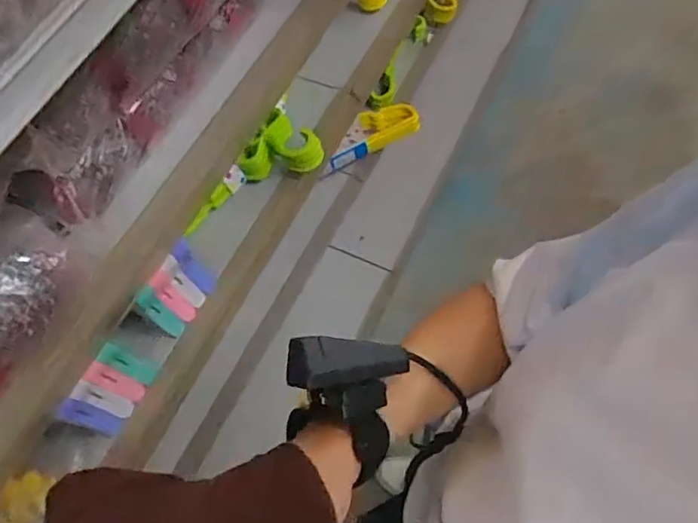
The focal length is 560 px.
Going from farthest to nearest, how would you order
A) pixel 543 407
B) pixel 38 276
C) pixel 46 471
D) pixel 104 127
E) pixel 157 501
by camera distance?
pixel 46 471
pixel 104 127
pixel 38 276
pixel 543 407
pixel 157 501

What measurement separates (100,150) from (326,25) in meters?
0.358

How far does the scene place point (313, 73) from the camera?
1.260 m

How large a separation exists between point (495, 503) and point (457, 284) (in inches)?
75.39

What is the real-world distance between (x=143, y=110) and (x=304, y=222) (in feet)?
1.871

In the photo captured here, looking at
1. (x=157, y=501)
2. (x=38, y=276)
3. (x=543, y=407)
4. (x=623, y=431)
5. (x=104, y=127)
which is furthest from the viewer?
(x=104, y=127)

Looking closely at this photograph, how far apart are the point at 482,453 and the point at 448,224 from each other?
1776 millimetres

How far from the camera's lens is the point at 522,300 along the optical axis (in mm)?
382

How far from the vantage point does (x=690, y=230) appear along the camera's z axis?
10.22 inches

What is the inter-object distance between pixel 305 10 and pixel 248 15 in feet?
0.251

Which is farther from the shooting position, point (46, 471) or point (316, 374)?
point (46, 471)

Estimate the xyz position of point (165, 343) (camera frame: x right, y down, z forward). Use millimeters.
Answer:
(-249, 111, 756)

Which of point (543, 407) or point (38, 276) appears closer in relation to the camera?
point (543, 407)

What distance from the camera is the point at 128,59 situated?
0.515 m

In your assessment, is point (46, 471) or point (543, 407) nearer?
point (543, 407)

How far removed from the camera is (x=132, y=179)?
1.947ft

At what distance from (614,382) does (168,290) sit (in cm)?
59.6

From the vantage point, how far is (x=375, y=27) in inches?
46.62

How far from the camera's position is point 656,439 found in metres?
0.224

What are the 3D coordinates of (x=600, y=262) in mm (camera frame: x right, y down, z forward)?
(141, 1, 314)

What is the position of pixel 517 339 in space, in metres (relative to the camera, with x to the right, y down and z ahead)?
(0.118, 0.055, 0.392)

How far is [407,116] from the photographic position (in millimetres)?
1172

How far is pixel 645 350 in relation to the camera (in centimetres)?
25.3
